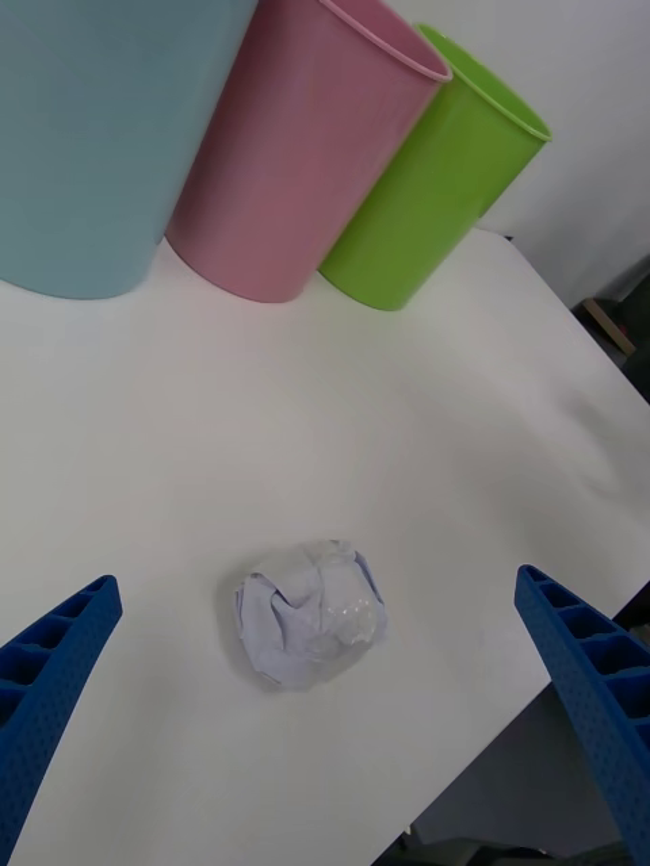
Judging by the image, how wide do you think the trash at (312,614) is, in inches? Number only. 3.0
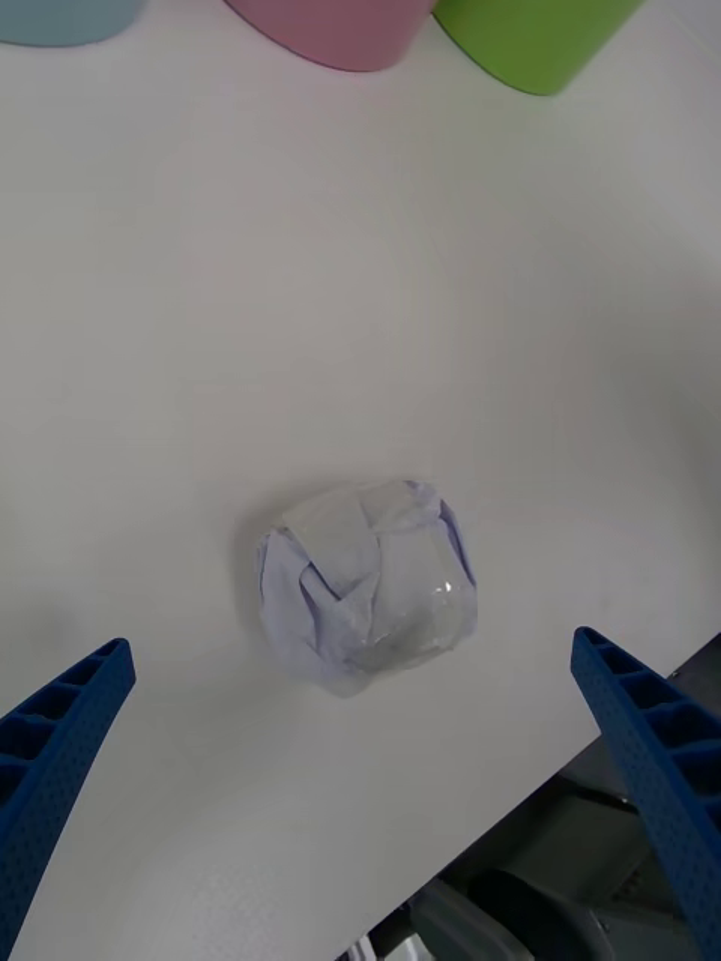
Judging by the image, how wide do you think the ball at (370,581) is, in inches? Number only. 3.0
